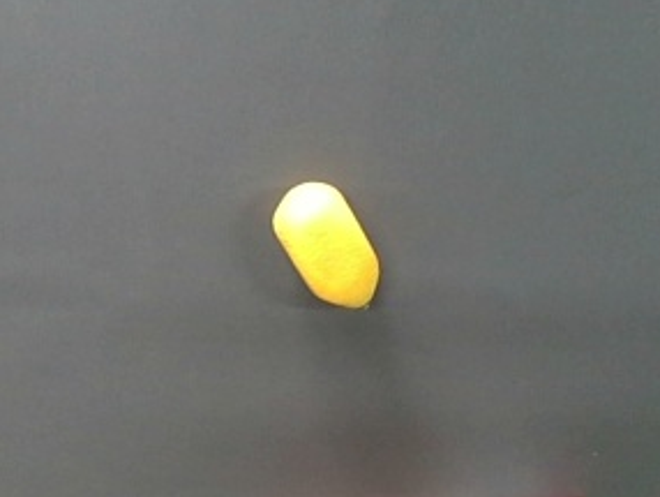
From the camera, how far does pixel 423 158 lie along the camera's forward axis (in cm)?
58.6

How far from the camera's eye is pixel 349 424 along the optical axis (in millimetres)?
607

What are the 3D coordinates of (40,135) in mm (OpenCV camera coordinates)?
(-181, -71, 547)

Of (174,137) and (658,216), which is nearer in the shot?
(174,137)

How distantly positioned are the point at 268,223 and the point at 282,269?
32 millimetres

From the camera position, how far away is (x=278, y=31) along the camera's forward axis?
0.560 m

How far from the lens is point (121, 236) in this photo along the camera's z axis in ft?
1.852

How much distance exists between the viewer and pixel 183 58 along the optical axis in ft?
1.812

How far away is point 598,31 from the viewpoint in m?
0.590

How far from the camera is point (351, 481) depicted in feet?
2.012

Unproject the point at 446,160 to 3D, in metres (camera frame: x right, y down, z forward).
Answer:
(0.071, -0.054, 0.588)

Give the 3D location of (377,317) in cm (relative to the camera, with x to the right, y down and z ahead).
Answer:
(2.9, 4.6, 59.8)

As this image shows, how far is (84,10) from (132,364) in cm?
22.5

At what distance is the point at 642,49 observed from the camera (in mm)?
595

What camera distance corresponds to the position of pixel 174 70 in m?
0.553

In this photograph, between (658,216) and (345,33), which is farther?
(658,216)

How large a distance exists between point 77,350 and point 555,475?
1.104 feet

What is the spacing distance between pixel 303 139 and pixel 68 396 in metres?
0.228

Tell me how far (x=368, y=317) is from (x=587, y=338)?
146mm
